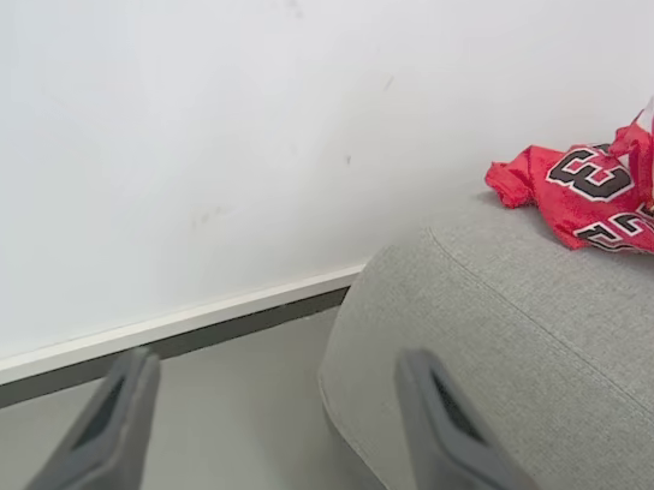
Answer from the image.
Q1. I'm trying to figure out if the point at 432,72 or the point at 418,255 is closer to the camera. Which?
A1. The point at 418,255.

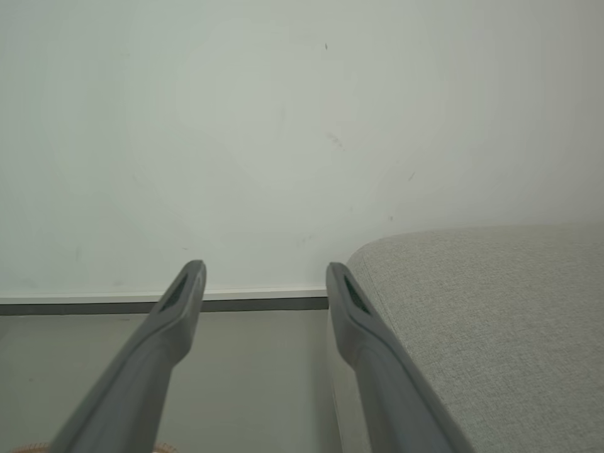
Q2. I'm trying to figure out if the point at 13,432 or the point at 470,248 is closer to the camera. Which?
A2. The point at 470,248.

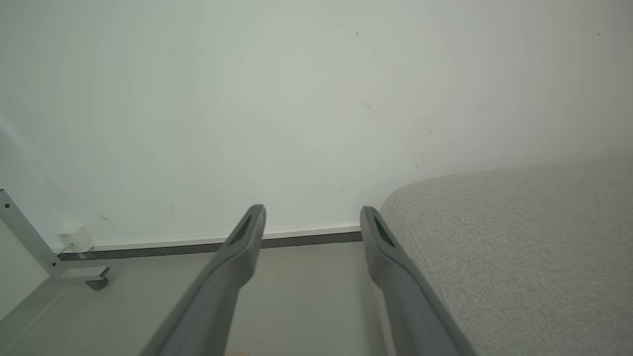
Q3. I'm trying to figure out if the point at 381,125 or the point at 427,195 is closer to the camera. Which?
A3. The point at 427,195.

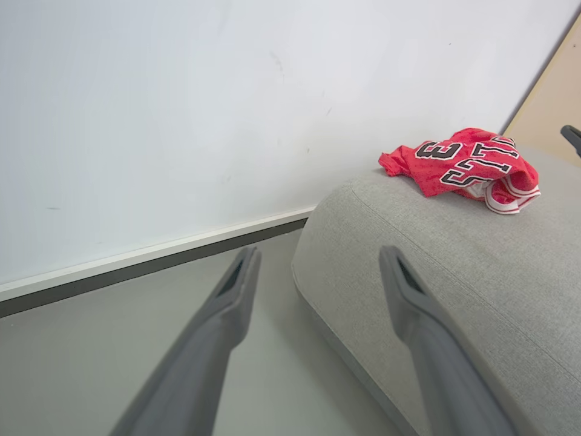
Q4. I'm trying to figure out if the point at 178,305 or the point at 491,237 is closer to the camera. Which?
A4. The point at 491,237.

